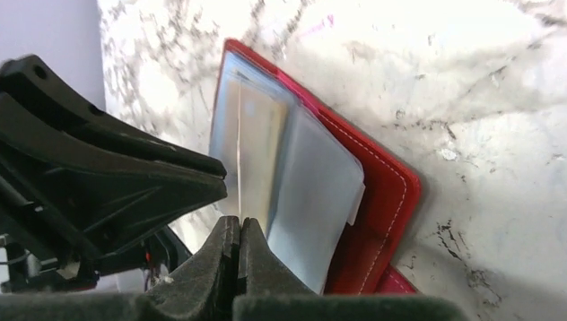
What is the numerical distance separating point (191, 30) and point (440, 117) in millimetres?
218

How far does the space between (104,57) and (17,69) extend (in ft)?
1.52

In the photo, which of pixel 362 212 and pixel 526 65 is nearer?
pixel 526 65

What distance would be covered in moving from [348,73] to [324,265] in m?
0.08

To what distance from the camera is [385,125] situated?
149 mm

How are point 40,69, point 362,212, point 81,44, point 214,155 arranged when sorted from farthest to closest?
point 81,44 > point 214,155 > point 40,69 > point 362,212

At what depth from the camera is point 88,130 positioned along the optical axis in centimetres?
19.8

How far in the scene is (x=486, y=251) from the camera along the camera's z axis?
0.398 ft

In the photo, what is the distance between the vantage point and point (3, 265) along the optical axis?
36.4 centimetres

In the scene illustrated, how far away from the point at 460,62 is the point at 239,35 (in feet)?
0.47

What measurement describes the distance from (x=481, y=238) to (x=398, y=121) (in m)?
0.05

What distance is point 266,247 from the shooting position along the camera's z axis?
109 mm

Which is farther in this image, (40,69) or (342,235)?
(40,69)

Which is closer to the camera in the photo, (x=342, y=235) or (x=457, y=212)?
(x=457, y=212)

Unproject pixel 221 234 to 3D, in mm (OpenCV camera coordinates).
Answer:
(-19, 23, 118)

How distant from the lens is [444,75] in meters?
0.13

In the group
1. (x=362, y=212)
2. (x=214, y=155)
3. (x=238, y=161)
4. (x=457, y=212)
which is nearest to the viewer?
(x=457, y=212)

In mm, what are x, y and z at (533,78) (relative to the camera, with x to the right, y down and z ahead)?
(65, -21, 107)

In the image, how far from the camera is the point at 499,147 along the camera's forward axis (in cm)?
11.6

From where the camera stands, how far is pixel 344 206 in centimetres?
15.5

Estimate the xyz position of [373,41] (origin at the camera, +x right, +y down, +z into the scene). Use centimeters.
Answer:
(3.3, -4.4, 14.9)

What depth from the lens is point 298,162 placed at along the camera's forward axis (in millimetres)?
184

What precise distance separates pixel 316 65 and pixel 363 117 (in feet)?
0.12
